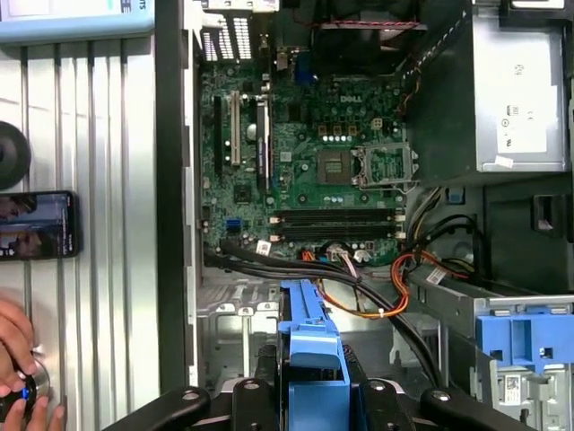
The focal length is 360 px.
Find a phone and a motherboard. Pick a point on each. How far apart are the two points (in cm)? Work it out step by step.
Phone: pixel (36, 224), depth ≈ 41.6 cm
Motherboard: pixel (314, 152), depth ≈ 42.9 cm
Difference in the image plane ≈ 34.1 cm
Depth difference = 42.9 - 41.6 = 1.3 cm
Total distance = √(difference in the image plane² + depth difference²) = √(34.1² + 1.3²) = 34.1 cm
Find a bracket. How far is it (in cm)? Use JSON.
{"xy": [308, 354], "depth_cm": 12.0}
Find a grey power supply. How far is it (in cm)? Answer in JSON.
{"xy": [521, 89], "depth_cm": 29.5}
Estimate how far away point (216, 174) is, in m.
0.421
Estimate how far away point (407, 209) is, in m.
0.443
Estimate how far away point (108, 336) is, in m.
0.432
